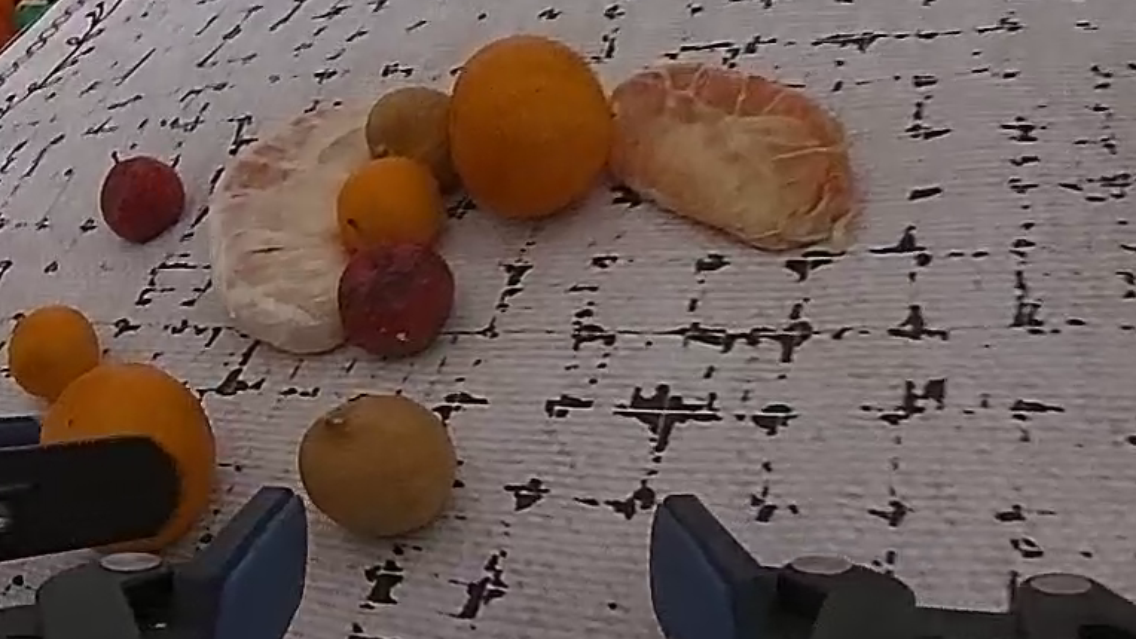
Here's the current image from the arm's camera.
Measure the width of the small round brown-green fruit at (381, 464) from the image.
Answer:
Around 2.8 cm across.
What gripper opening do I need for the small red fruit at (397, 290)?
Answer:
My estimate is 2.4 cm.
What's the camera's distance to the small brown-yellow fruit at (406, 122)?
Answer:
Roughly 27.2 cm from the viewpoint.
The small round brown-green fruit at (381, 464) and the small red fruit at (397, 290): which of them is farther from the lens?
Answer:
My answer is the small red fruit.
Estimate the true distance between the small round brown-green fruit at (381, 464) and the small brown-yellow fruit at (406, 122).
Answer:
It's about 10.6 cm.
